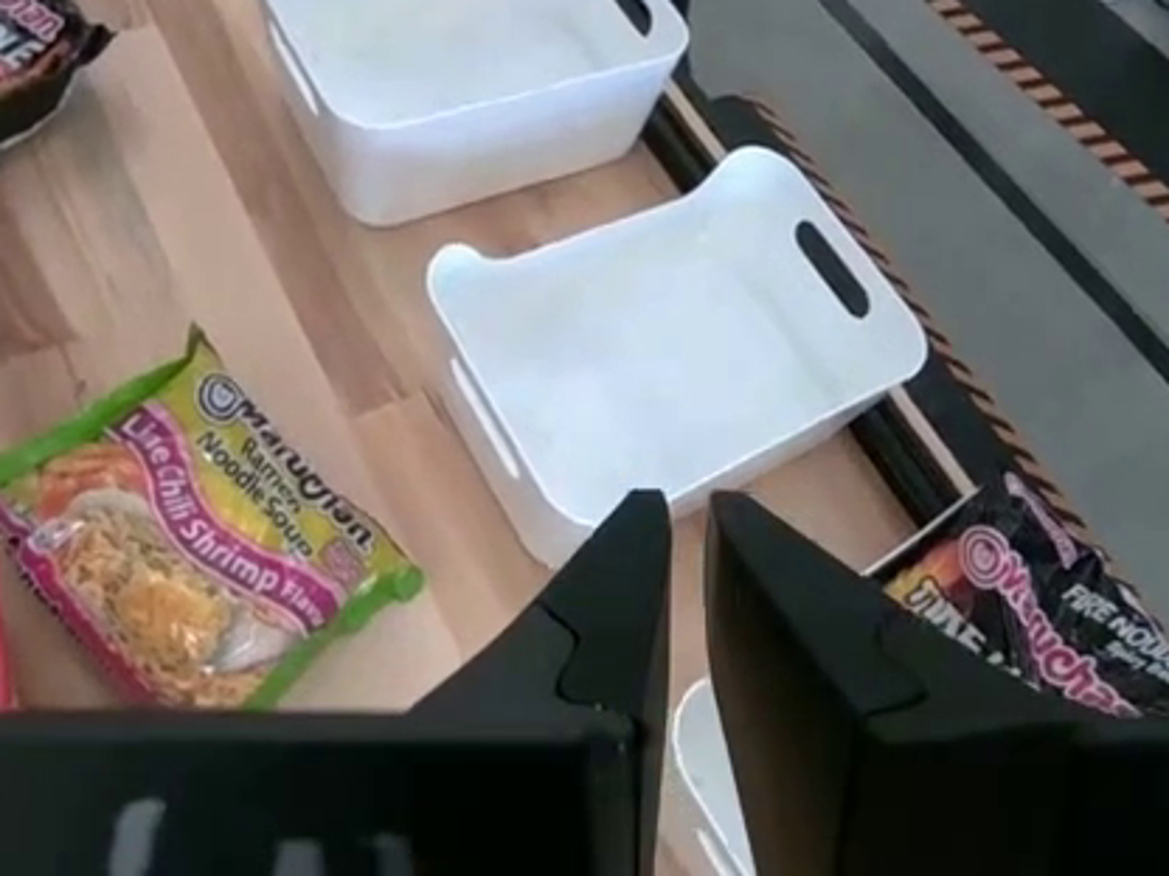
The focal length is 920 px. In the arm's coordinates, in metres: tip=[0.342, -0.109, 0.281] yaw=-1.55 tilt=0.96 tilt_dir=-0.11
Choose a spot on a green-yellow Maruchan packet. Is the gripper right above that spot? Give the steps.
Green-yellow Maruchan packet: pixel (195, 554)
Going straight down, the gripper lands at: (496, 841)
Offset right in the image ≈ -0.121 m
Offset up in the image ≈ 0.087 m
Image right, in the arm's axes = (cos(yaw), sin(yaw)) = (cos(-1.55), sin(-1.55)) = (0.021, -1.000)
Image up, in the arm's axes = (-sin(yaw), cos(yaw)) = (1.000, 0.021)
Move = offset right × image right + offset up × image up = -0.121 × (0.021, -1.000) + 0.087 × (1.000, 0.021) = (0.084, 0.123) m
Target = tip + move = (0.342, -0.109) + (0.084, 0.123) = (0.426, 0.014) m
Length of the move = √(0.084² + 0.123²) = 0.149 m
Lined up (within 0.02 m)? 0.149 ≥ 0.02, so no
